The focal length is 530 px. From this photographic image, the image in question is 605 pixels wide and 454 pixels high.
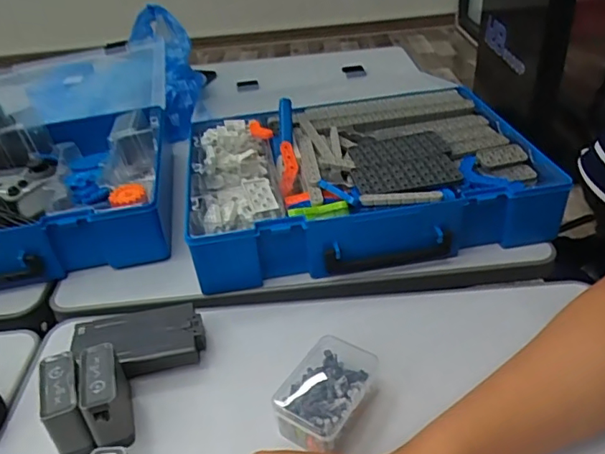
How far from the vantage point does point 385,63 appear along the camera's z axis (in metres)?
0.959

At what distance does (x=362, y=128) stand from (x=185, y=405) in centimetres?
37.1

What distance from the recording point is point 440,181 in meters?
0.499

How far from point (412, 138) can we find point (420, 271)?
0.494ft

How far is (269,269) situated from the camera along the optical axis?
1.642ft

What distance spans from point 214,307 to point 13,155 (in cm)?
34.1

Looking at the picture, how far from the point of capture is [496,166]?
533 millimetres

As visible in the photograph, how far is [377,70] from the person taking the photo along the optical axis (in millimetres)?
945

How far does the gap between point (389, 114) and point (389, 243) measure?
0.690 feet

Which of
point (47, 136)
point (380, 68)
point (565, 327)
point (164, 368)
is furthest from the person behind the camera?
point (380, 68)

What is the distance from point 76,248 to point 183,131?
12.11 inches

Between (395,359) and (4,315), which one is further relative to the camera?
(4,315)

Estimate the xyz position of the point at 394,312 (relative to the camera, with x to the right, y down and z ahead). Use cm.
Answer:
(8.0, 7.5, 46.2)

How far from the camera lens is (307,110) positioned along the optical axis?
25.93 inches

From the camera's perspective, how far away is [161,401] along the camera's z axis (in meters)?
0.401

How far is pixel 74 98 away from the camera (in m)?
0.810

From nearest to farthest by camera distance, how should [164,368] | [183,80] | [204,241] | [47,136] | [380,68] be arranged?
[164,368]
[204,241]
[47,136]
[183,80]
[380,68]

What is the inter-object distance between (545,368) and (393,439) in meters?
0.113

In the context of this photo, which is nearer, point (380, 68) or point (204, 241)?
point (204, 241)

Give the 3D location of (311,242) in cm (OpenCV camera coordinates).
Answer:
(0.8, 1.4, 47.9)

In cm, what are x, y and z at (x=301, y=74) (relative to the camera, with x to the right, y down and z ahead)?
(-0.1, -27.3, 94.3)

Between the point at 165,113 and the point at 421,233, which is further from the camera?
the point at 165,113

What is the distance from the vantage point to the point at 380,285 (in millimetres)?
494
